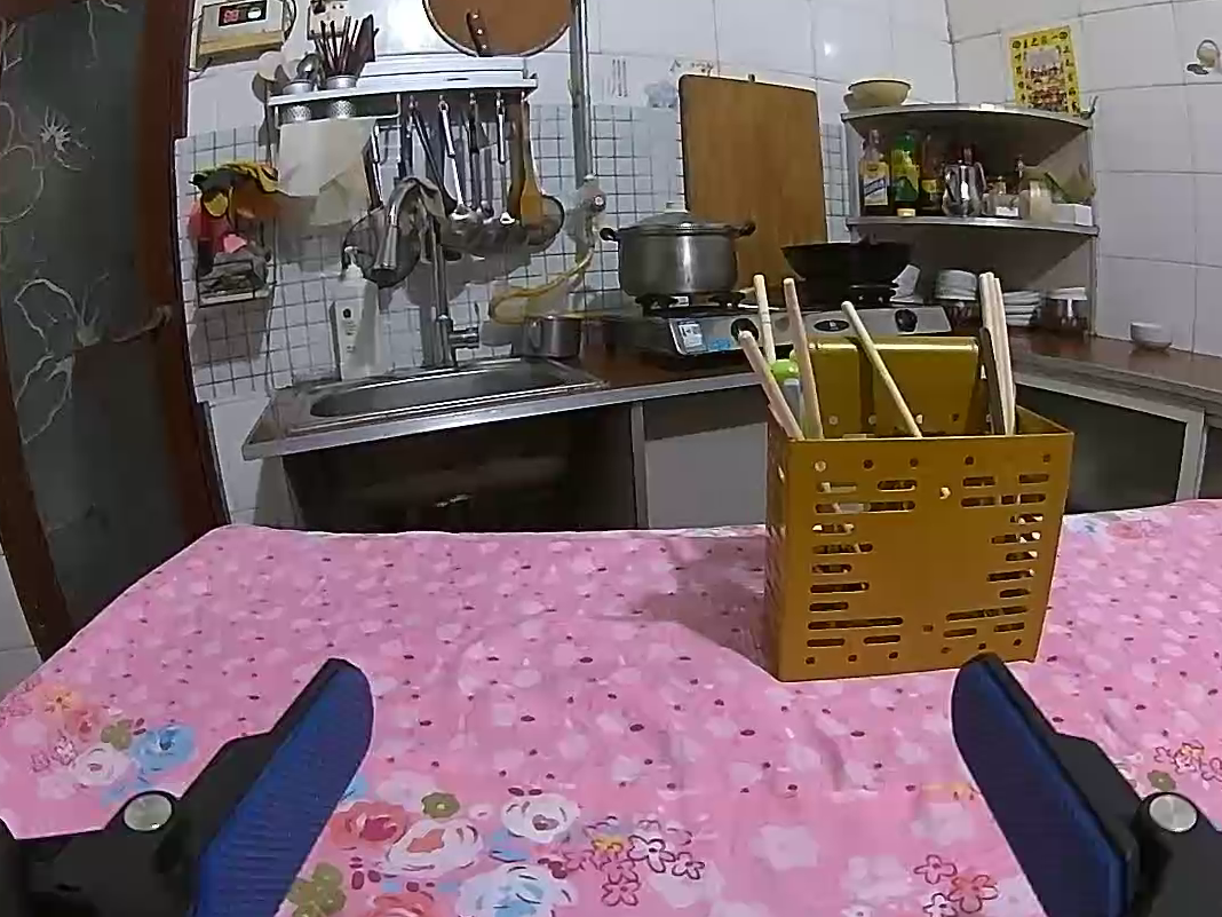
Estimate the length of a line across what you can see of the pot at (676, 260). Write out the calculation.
True size ≈ 23.7 cm
Opposite edges: (619, 262), (737, 256)
Size in the image = √((737 − 619)² + (262 − 256)²) = 118 px
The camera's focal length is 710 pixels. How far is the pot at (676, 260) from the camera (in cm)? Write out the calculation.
Depth = focal length × true size ÷ size in the image = 710 × 23.7 ÷ 118 = 142.6 cm
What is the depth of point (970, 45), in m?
1.88
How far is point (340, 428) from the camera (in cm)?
94.9
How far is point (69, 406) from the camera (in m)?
1.21
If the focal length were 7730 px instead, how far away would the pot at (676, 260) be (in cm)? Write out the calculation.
Depth = focal length × true size ÷ size in the image = 7730 × 23.7 ÷ 118 = 1552.6 cm
